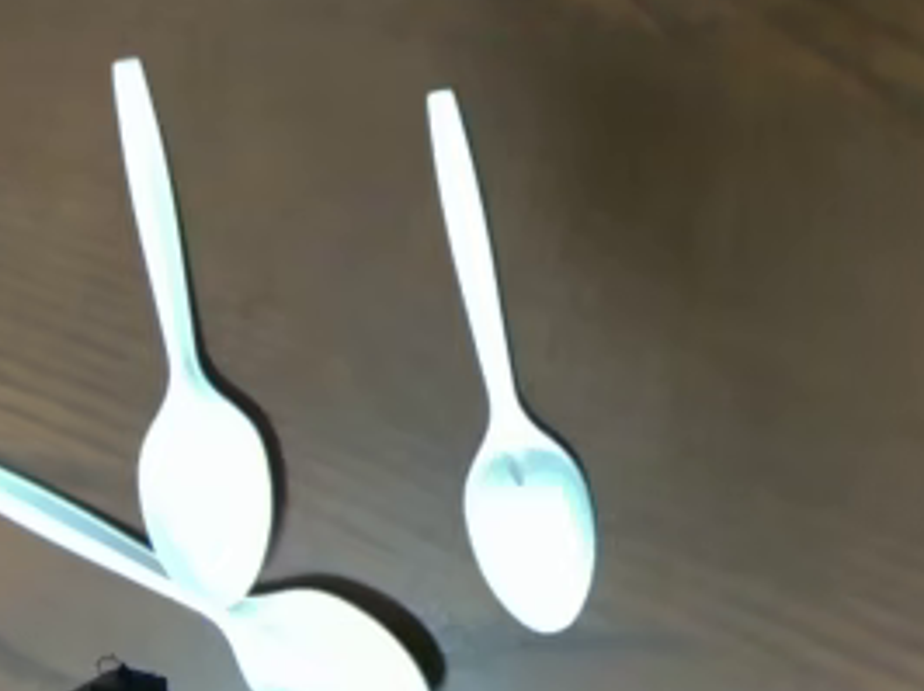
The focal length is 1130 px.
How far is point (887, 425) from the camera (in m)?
0.357
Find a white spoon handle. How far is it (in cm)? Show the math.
Location: (137, 105)
Edge pixels: (125, 59), (188, 372)
Apparent size = √((188 - 125)² + (372 - 59)²) = 319 px
Physical size ≈ 10.0 cm
Depth = focal length · physical size / apparent size = 1130 · 10.0 / 319 = 35.4 cm
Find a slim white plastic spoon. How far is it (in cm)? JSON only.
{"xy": [328, 668], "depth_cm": 33.1}
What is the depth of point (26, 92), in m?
0.344
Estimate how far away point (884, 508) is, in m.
0.354
